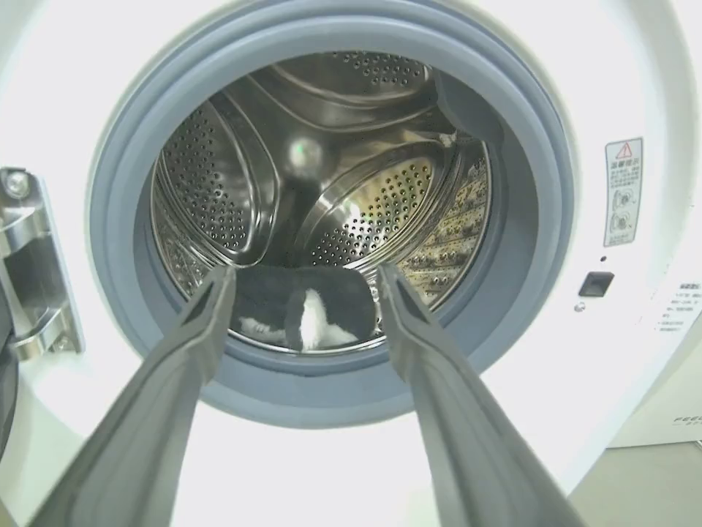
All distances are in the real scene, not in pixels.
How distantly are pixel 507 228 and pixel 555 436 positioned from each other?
0.713ft

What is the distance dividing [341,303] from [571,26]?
36.2 centimetres

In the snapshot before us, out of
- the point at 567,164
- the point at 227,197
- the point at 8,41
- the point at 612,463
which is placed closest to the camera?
the point at 8,41

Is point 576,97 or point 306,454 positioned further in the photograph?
point 306,454

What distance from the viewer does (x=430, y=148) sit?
63.6cm

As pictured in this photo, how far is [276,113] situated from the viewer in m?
0.561

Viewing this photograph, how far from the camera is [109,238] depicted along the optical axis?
21.8cm

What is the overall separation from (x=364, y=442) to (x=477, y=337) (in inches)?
6.04

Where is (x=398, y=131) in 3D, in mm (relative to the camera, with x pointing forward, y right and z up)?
(610, 77, 222)

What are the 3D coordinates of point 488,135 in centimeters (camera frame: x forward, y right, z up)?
(26.9, 9.9, 9.3)

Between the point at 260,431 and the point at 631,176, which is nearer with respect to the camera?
the point at 631,176

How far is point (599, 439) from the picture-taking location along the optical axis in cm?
38.6

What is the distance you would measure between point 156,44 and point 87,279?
0.533 ft

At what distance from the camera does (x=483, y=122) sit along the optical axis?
0.269m

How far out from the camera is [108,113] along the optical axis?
7.35 inches

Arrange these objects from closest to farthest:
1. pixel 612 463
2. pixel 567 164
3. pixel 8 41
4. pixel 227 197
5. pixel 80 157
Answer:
pixel 8 41 < pixel 80 157 < pixel 567 164 < pixel 227 197 < pixel 612 463

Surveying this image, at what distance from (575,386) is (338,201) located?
44.3cm

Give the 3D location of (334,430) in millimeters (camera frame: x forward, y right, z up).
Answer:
(349, -17, -160)

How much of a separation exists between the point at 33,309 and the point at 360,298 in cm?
36.0

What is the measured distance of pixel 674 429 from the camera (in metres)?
0.751

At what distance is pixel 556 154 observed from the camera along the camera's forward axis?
0.243m

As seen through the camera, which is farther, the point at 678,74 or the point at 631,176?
the point at 631,176

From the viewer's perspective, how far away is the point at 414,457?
0.381 metres
